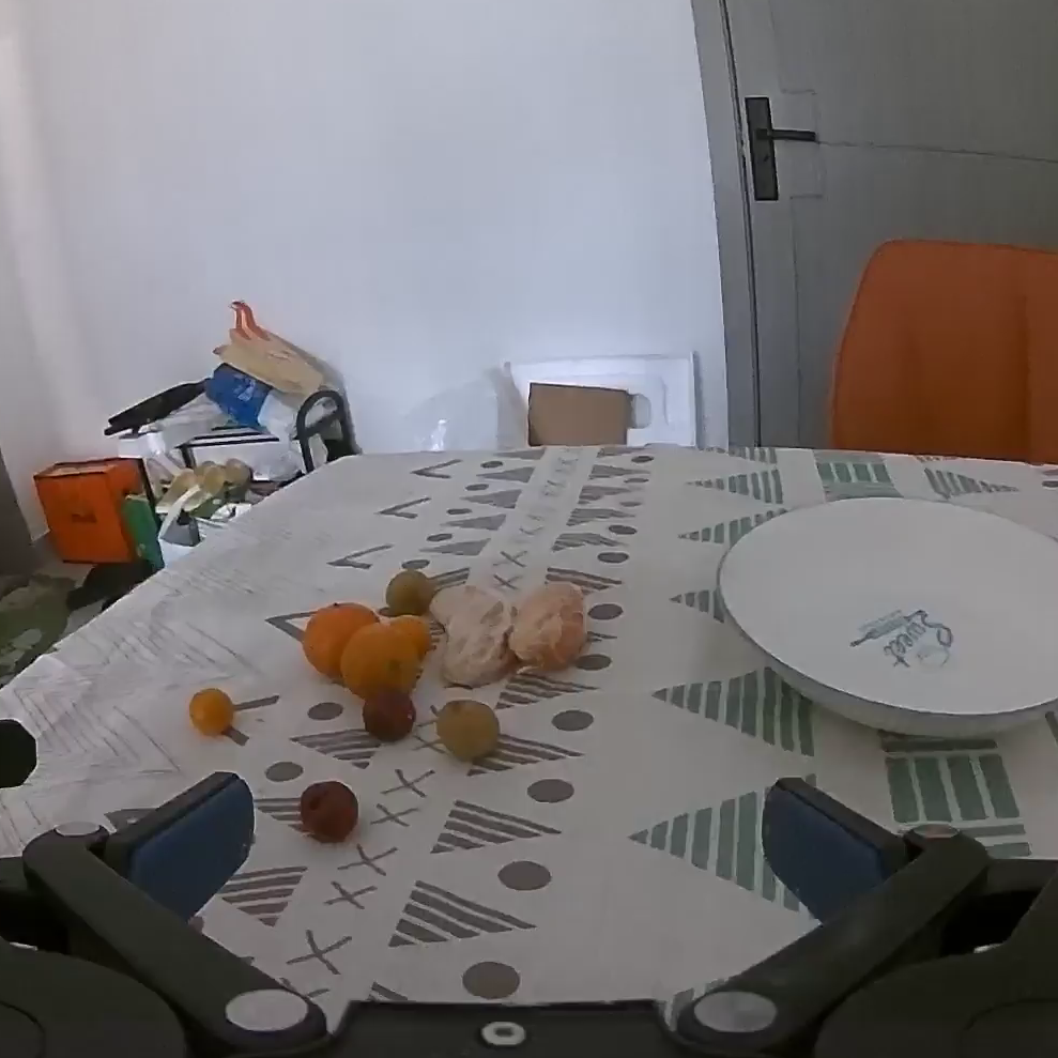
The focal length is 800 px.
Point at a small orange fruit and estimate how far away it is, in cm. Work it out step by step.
Location: (334, 624)
Opposite edges: (313, 665), (355, 603)
Apparent size = sqrt((355 - 313)**2 + (665 - 603)**2) = 75 px
Real size ~ 3.9 cm
Depth = focal length * real size / apparent size = 800 * 3.9 / 75 = 41.6 cm
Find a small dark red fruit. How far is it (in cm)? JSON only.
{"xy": [328, 808], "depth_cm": 30.5}
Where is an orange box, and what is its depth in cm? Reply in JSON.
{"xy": [79, 494], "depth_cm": 236.9}
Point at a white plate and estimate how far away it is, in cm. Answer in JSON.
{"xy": [947, 619], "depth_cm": 37.2}
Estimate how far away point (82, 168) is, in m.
1.99
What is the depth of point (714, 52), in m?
1.38
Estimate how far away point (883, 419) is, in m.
0.74
